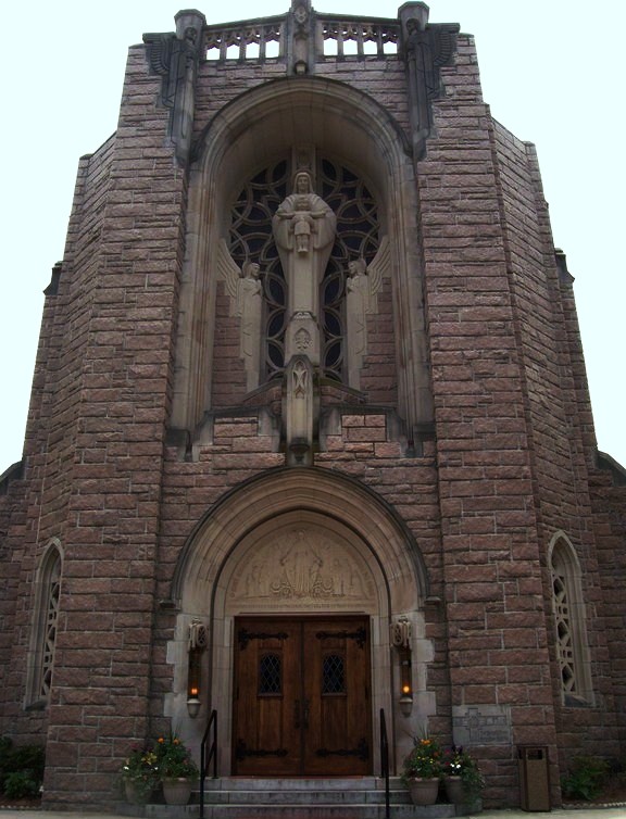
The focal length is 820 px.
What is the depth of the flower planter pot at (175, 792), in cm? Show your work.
Opposite edges: (162, 790), (192, 790)
Real size ~ 34.4 cm
Size in the image = 192 - 162 = 30 px
Distance = focal length * real size / size in the image = 820 * 34.4 / 30 = 940.3 cm
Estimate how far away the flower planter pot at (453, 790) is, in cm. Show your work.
Opposite edges: (452, 776), (458, 805)
Real size ~ 34.2 cm
Size in the image = sqrt((458 - 452)**2 + (805 - 776)**2) = 30 px
Distance = focal length * real size / size in the image = 820 * 34.2 / 30 = 934.8 cm
